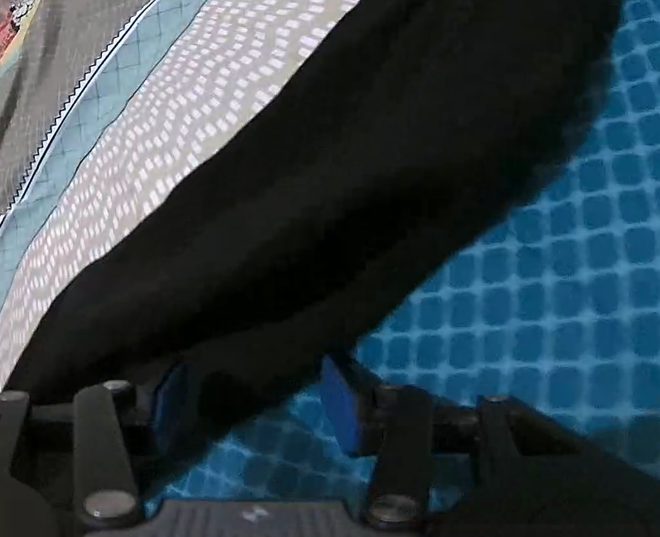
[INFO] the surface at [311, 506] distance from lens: 59 millimeters
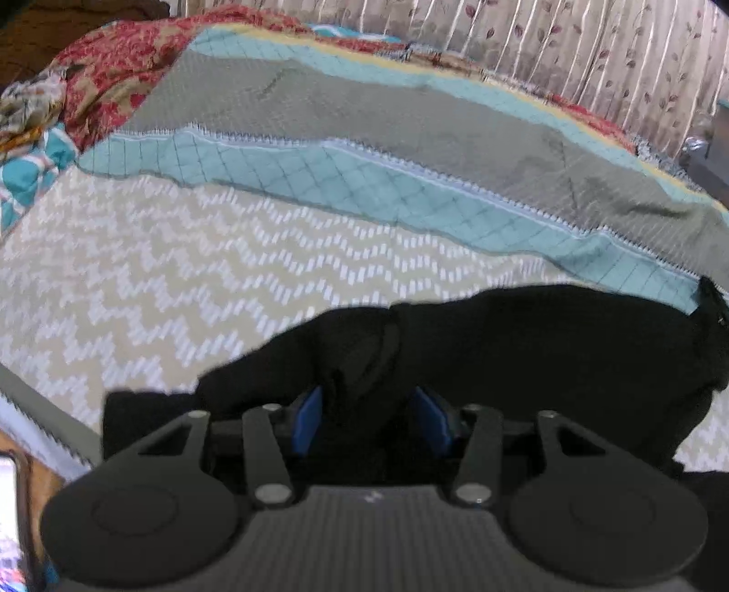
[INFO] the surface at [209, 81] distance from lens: 379 millimeters
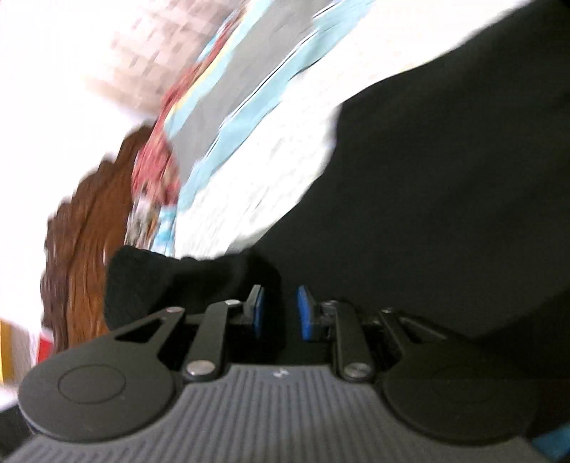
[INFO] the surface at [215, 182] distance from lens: 615 millimeters
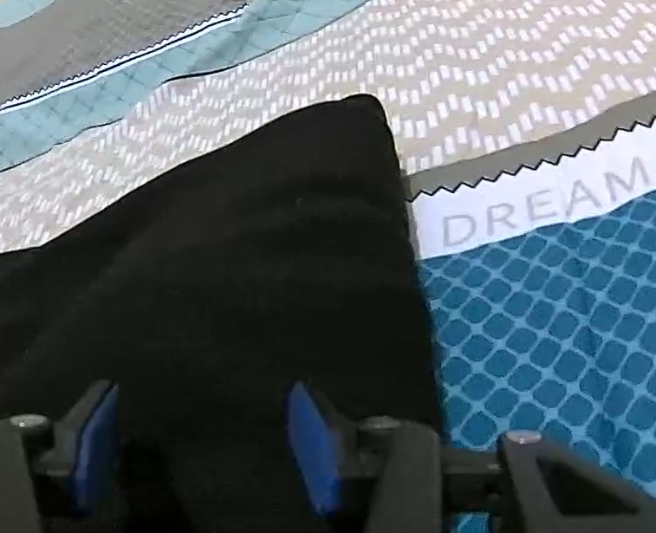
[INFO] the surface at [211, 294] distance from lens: 199 millimeters
